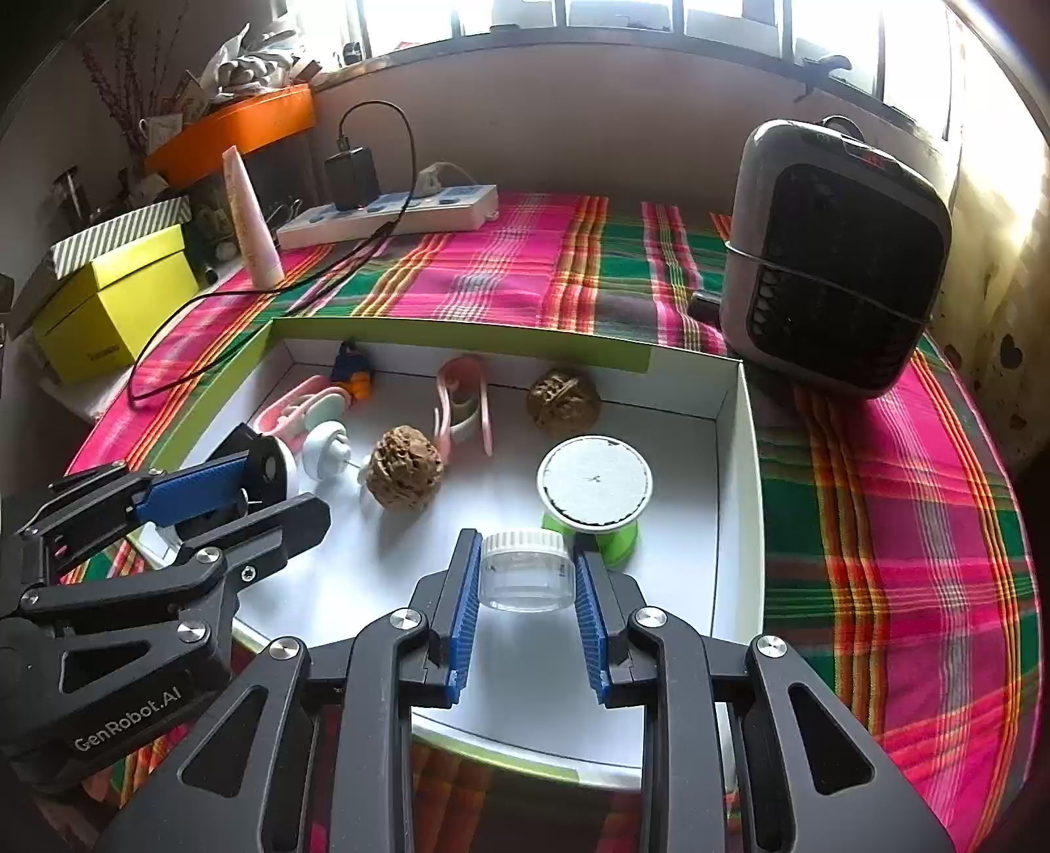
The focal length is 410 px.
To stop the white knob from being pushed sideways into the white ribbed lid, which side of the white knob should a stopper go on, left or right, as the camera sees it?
Right
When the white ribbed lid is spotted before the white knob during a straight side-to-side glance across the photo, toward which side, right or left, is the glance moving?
Left
